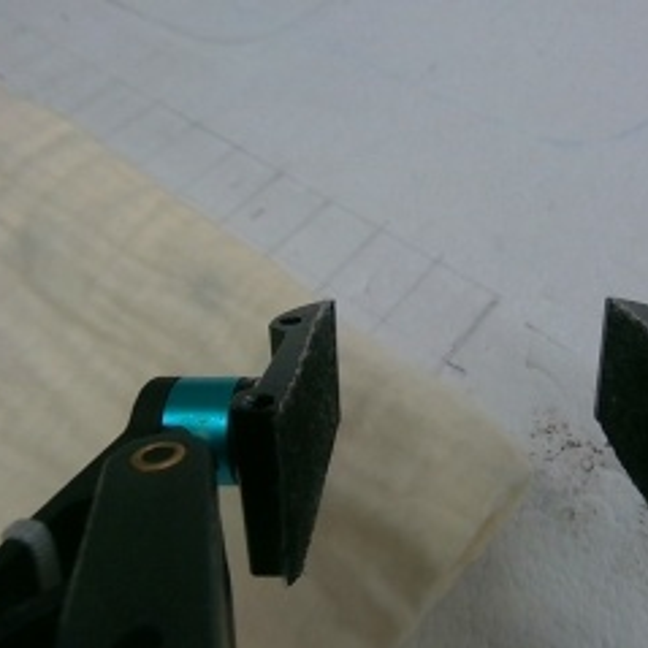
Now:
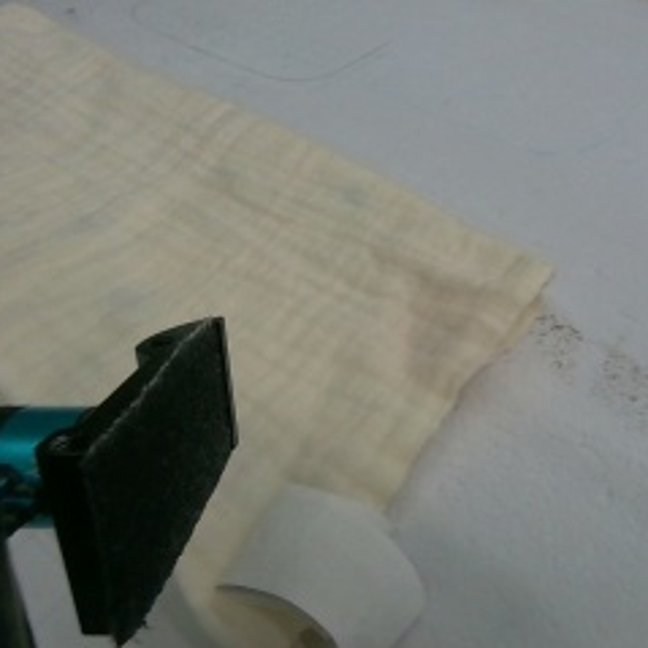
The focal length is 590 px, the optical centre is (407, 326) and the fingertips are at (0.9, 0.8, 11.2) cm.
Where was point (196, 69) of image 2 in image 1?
[98, 29]
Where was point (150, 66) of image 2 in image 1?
[35, 28]
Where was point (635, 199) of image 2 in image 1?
out of view
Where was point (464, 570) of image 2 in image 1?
out of view
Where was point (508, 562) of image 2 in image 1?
out of view
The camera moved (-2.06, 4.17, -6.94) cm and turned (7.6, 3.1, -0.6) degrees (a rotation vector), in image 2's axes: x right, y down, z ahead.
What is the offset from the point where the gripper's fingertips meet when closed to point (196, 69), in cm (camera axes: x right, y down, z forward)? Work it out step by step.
Same point in image 1: (98, 29)
Lens distortion: small
Without the rotation = (98, 29) rotated by (-7.6, -3.1, 0.6) degrees = (78, 111)
Parallax in x = 78 - 196 = -118 px
Pixels from centre = 78 - 407 = -329 px
Depth = (focal length · move right - pixels from centre · move ahead) / parallax = (590 · (-2.06) - (-329) · (-6.94)) / (-118) = (-1215.4 - 2283.26) / (-118) = -3498.66 / (-118) = 29.6 cm
Right of the camera ≈ -10.7 cm
Down from the camera ≈ -13.1 cm
Offset = (right, down, depth) - fingertips = (-10.7, -13.1, 29.6) - (0.9, 0.8, 11.2) = (-11.6, -13.9, 18.4) cm
If I closed now, would that point be between the fingertips? no
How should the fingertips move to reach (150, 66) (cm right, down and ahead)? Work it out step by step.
Same point in image 1: (35, 28)
Lens distortion: small
Without the rotation = (35, 28) rotated by (-7.6, -3.1, 0.6) degrees = (14, 108)
Parallax in x = 14 - 150 = -136 px
Pixels from centre = 14 - 407 = -393 px
Depth = (focal length · move right - pixels from centre · move ahead) / parallax = (590 · (-2.06) - (-393) · (-6.94)) / (-136) = (-1215.4 - 2727.42) / (-136) = -3942.82 / (-136) = 29.0 cm
Right of the camera = (x - centre x) · depth / focal length = (150 - 407) · 29.0 / 590 = -12.6 cm
Down from the camera = (y - centre y) · depth / focal length = (66 - 326) · 29.0 / 590 = -12.8 cm
Offset = (right, down, depth) - fingertips = (-12.6, -12.8, 29.0) - (0.9, 0.8, 11.2) = (-13.5, -13.6, 17.8) cm
If I closed now, would that point be between the fingertips? no
